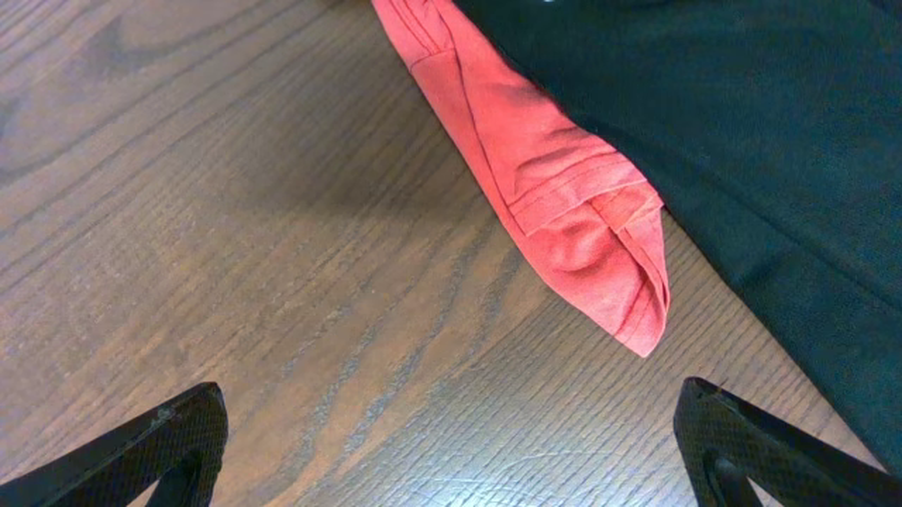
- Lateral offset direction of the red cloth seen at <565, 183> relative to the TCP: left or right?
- Pretty sure it's right.
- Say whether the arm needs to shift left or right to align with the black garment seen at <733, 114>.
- Should be right.
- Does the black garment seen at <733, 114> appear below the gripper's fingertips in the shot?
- No.
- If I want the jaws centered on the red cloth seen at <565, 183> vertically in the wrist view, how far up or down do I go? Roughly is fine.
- Around 1 cm up, I think.
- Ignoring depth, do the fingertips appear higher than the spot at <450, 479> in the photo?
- Yes.
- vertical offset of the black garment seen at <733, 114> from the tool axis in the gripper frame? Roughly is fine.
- The gripper should go 4 cm up.
